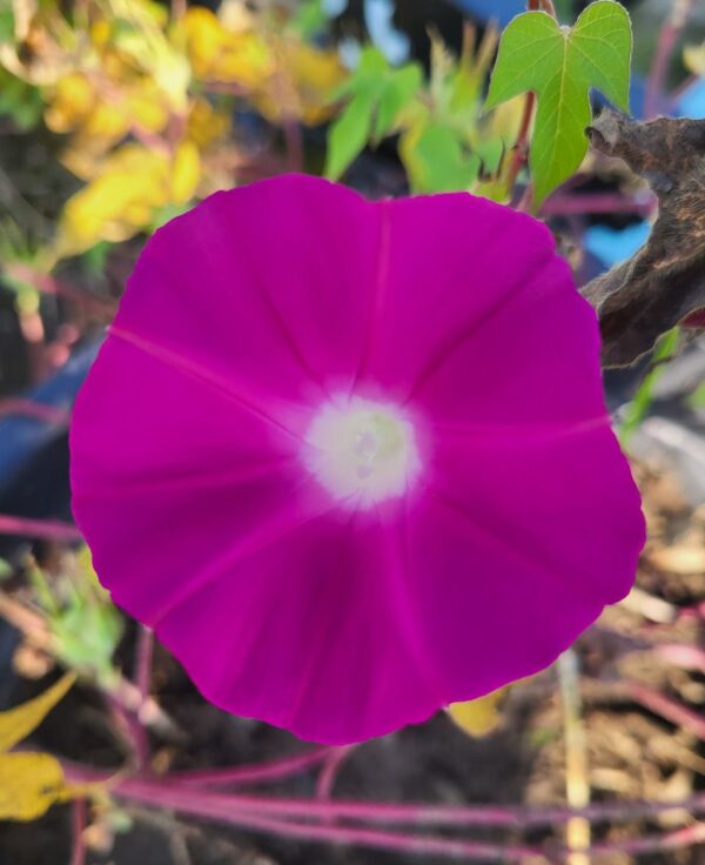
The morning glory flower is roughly 3 inches across.
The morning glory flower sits 7 inches from the camera.
